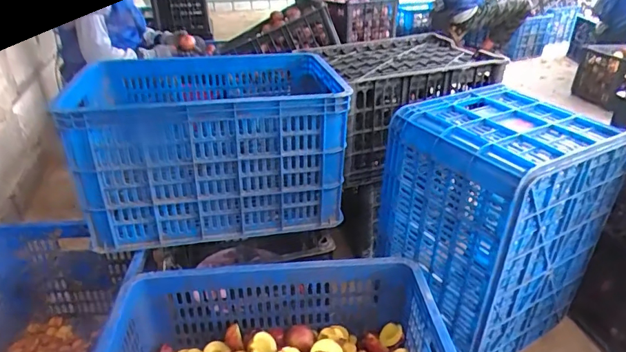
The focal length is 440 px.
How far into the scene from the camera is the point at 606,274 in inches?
34.93

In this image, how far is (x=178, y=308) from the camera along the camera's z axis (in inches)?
33.22

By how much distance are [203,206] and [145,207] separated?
0.104m

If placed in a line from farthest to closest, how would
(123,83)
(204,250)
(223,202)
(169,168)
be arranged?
(204,250), (123,83), (223,202), (169,168)

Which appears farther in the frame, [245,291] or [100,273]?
[100,273]

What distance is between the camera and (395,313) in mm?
866

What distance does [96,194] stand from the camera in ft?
2.591

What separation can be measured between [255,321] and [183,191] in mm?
315

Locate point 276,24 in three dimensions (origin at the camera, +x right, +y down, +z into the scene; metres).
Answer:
(-0.100, -0.420, 1.219)

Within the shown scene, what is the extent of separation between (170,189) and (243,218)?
16.5 centimetres

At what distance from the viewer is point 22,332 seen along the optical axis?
38.35 inches

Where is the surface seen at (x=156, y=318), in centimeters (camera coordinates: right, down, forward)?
(-30.4, 27.7, 85.4)

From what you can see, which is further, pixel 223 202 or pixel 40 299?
pixel 40 299

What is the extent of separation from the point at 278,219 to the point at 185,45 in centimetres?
85.9

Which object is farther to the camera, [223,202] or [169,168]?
[223,202]

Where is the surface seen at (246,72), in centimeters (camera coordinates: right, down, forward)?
(-15.3, -23.7, 101.1)

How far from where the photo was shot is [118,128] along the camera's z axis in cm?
71.0

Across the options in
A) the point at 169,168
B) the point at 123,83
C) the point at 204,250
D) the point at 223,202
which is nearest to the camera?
the point at 169,168

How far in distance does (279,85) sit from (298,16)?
17.1 cm

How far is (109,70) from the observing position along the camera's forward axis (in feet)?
3.116

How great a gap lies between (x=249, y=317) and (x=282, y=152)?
34.3cm

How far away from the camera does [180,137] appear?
0.744 metres

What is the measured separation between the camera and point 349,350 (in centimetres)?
82.8
